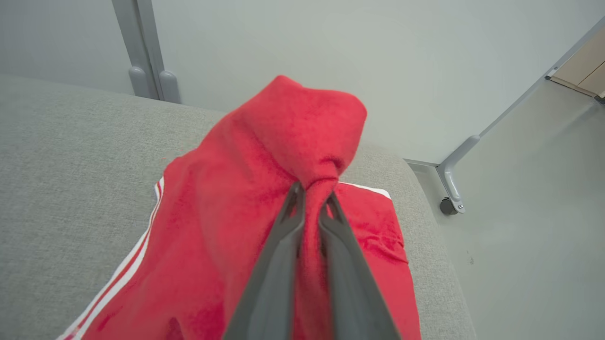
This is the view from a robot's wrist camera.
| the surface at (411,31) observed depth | 0.508 m |
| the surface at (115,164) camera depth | 0.241 m |
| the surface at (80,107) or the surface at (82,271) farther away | the surface at (80,107) |
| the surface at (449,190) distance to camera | 0.790 m |
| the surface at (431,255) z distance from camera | 0.293 m |
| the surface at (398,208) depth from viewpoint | 0.326 m |
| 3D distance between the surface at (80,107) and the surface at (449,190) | 0.946 m |
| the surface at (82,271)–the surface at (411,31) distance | 0.660 m |
